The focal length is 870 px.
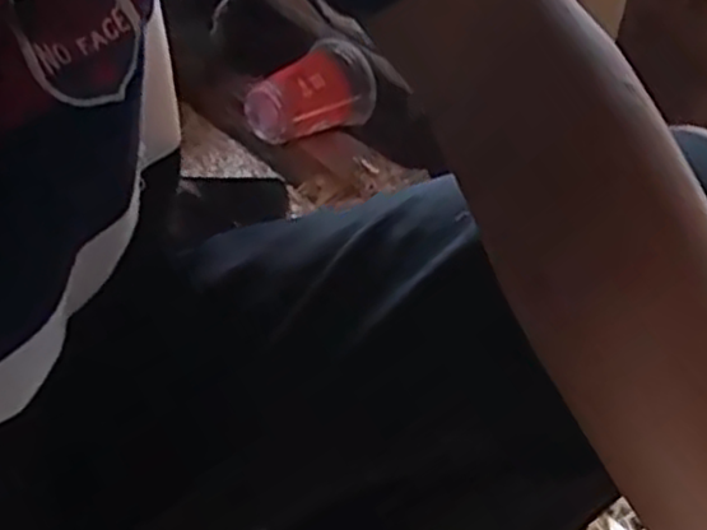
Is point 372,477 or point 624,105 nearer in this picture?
point 624,105

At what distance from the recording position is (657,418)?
265 millimetres

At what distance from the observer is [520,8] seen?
273mm

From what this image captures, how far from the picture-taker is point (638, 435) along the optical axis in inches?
10.66

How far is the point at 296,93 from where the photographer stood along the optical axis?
0.782 metres

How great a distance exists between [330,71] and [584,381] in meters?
0.561

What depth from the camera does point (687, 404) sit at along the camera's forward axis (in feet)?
0.854

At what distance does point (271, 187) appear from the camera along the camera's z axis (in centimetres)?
78.6

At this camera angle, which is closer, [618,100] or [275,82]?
[618,100]

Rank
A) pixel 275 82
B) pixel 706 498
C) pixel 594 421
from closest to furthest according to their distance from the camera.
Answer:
pixel 706 498, pixel 594 421, pixel 275 82

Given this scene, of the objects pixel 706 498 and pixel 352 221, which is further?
pixel 352 221

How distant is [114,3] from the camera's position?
9.48 inches

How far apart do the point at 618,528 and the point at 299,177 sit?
69.0cm

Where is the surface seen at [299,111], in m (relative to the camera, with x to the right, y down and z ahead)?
(-0.048, -0.139, 0.786)

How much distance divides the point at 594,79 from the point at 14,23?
17.4 cm

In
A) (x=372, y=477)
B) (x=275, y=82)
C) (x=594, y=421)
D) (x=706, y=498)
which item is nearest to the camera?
(x=706, y=498)

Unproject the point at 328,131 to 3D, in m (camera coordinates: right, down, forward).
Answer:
(-0.025, -0.130, 0.846)

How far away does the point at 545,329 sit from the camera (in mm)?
298

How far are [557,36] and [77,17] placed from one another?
0.474 ft

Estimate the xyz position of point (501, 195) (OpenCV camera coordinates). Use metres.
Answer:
(0.050, -0.024, 0.296)

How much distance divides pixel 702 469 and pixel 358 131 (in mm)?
633

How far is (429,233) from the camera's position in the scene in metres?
0.371
